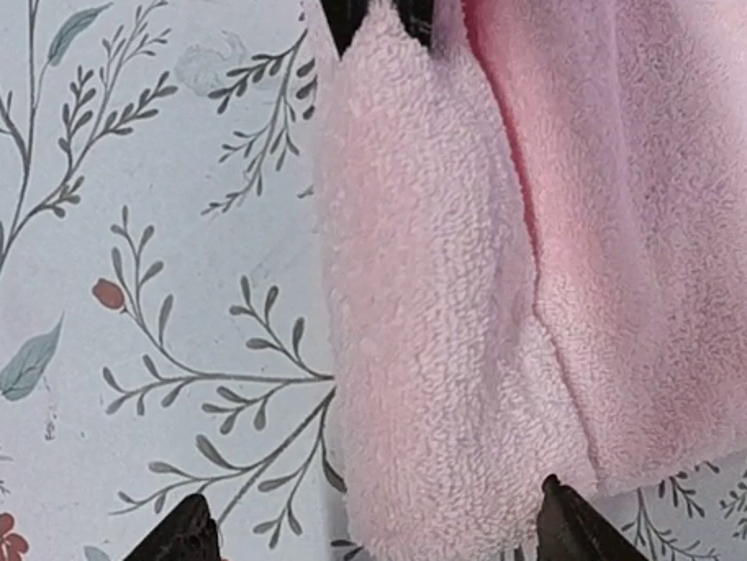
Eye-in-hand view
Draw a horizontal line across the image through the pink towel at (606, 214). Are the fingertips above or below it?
In the image, the fingertips are below the pink towel at (606, 214).
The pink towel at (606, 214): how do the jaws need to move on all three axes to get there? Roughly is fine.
Looks like 6 centimetres right, 3 centimetres up and 6 centimetres forward.
